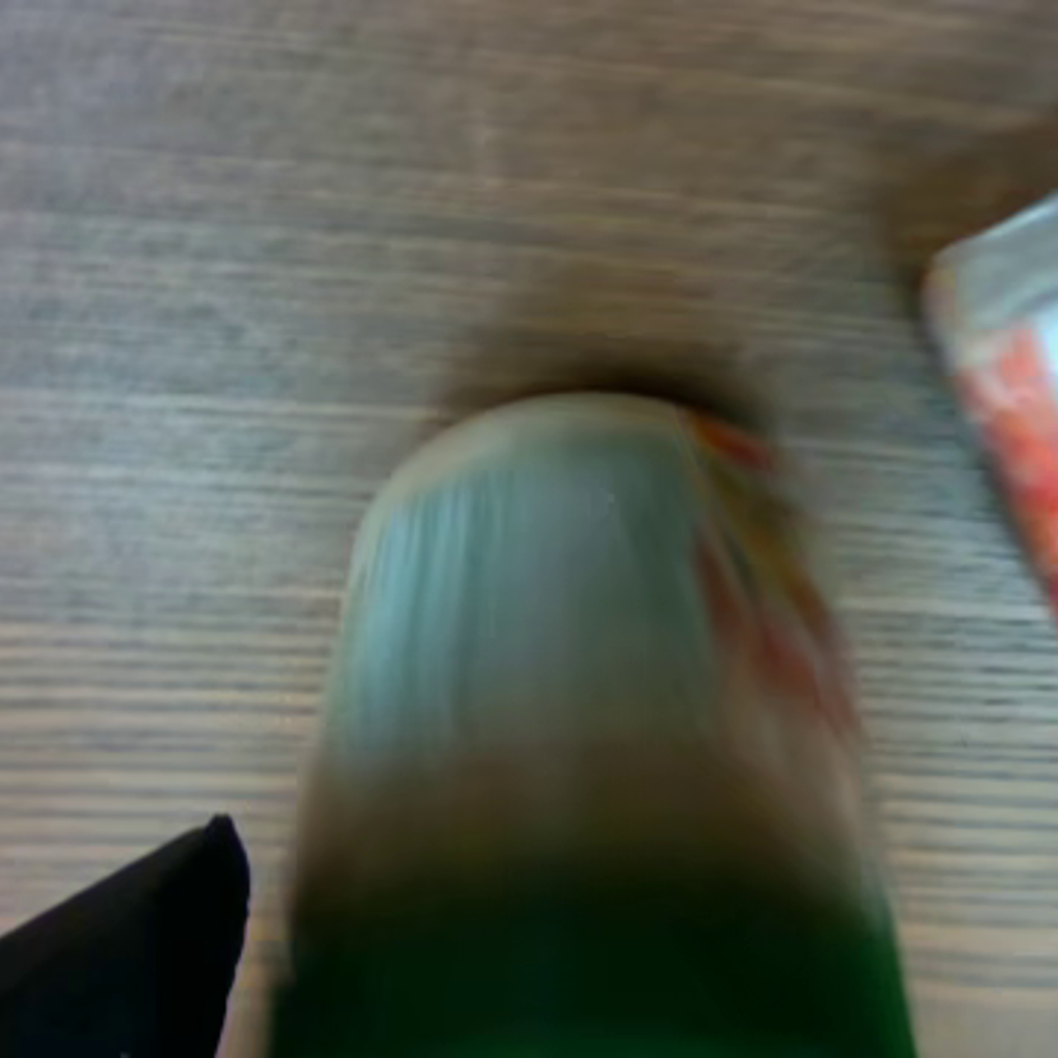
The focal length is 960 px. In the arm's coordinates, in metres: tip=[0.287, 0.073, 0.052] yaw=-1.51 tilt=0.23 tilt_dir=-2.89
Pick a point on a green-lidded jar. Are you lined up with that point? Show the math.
Green-lidded jar: at (586, 556)
Going straight down, the gripper lands at: (646, 498)
Offset right in the picture: about -0.007 m
Offset up in the picture: about 0.020 m (measured in the arm's xy plane; from this camera angle, the point appears below the landing spot)
Picture right, in the arm's axes = (cos(yaw), sin(yaw)) = (cos(-1.51), sin(-1.51)) = (0.061, -0.998)
Picture up, in the arm's axes = (-sin(yaw), cos(yaw)) = (0.998, 0.061)
Move = offset right * picture right + offset up * picture up = -0.007 * (0.061, -0.998) + 0.020 * (0.998, 0.061) = (0.020, 0.008) m
Target = tip + move = (0.287, 0.073) + (0.020, 0.008) = (0.307, 0.081) m
Distance to move = sqrt(0.020^2 + 0.008^2) = 0.022 m
Lined up (within 0.02 m)? 0.022 >= 0.02, so no
